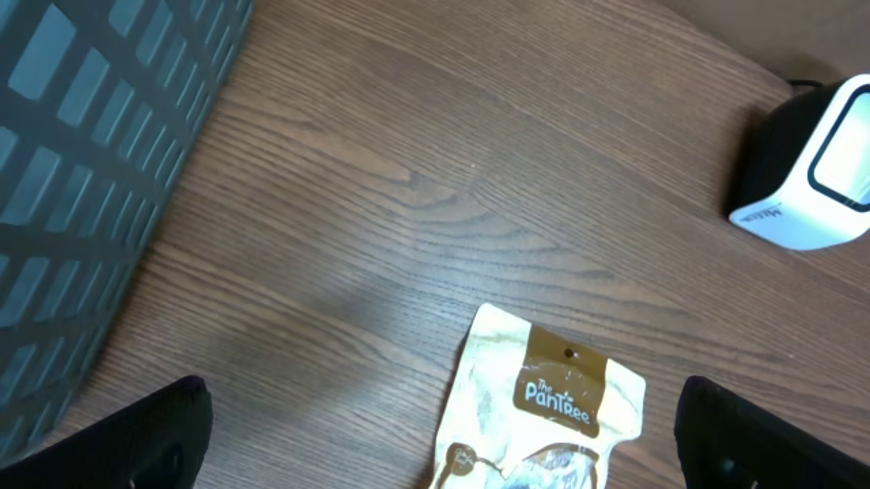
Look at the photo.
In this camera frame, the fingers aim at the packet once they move down.
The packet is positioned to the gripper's right.
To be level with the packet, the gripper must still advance 0.16 meters.
